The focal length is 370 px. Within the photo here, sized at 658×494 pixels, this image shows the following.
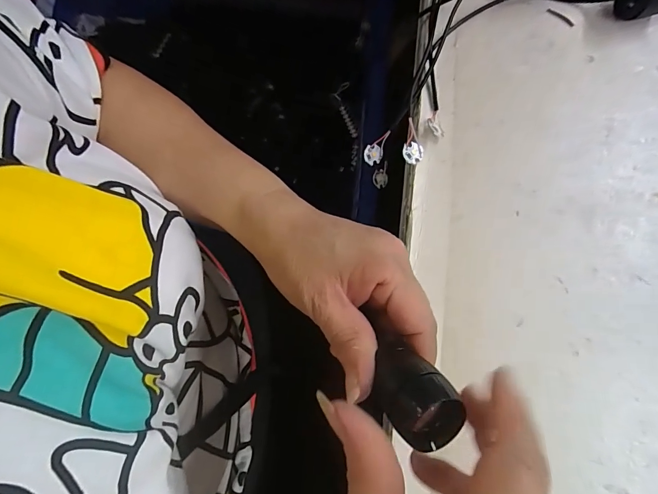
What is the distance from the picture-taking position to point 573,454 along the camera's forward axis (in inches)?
8.65

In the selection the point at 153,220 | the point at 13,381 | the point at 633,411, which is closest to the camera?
the point at 13,381

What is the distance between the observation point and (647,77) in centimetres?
26.7

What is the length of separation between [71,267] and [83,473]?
92 millimetres

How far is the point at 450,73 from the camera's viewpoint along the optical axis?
267 mm

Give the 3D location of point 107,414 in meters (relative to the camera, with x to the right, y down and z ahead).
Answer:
(-0.109, 0.082, 0.183)

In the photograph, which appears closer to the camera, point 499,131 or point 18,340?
point 18,340

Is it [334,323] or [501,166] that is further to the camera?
[501,166]

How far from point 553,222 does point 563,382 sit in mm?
102

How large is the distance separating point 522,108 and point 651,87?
0.308 feet

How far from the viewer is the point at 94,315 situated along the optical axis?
16.6 centimetres

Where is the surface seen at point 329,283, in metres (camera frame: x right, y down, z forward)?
(0.000, 0.017, 0.180)

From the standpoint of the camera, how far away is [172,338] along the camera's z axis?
198 millimetres

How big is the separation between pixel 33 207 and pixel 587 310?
304 mm

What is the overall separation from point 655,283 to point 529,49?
0.180 meters

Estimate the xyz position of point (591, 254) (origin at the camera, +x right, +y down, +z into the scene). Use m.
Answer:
(0.171, 0.005, 0.244)

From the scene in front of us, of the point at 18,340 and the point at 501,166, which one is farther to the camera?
the point at 501,166

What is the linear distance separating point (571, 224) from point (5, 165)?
1.010 feet

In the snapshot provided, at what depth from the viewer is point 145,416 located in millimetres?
195

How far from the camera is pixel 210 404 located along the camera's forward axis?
257mm

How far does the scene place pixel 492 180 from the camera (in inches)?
10.02

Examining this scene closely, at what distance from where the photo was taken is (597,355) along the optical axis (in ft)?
0.758

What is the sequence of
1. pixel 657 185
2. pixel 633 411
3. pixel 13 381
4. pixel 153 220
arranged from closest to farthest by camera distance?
pixel 13 381, pixel 153 220, pixel 633 411, pixel 657 185
